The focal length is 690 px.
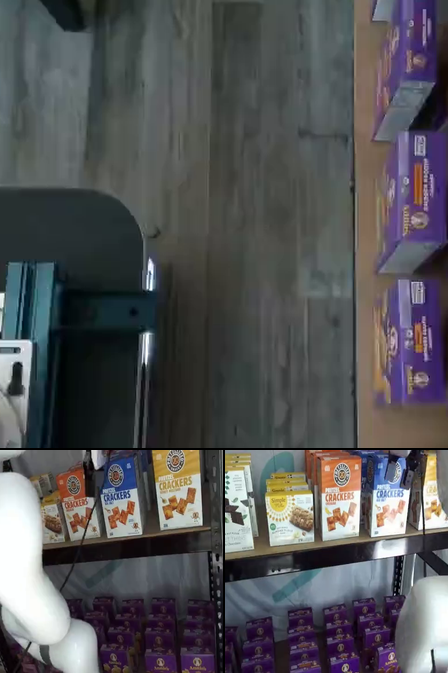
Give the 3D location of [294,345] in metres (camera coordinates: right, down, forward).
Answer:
(0.107, 0.184, 1.035)

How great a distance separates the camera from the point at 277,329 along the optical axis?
3.423 ft

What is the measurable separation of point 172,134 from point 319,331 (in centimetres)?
39.4

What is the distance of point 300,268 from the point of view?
106.1 centimetres

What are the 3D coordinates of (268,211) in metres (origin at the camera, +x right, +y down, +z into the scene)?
(0.070, -0.020, 1.088)

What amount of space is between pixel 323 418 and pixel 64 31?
754 mm

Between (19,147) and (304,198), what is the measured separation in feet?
1.53

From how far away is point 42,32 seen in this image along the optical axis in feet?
3.92

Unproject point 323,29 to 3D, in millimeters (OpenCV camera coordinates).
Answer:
(165, -321, 1146)

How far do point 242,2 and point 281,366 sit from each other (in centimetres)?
60.1

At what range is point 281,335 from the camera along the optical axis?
40.99 inches

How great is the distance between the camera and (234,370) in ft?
3.40

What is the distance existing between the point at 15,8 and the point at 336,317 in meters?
0.74

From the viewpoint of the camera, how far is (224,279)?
1069mm

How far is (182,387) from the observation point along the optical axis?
3.404ft

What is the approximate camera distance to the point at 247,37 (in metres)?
1.16

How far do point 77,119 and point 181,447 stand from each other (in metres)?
0.54

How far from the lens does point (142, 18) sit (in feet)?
3.88
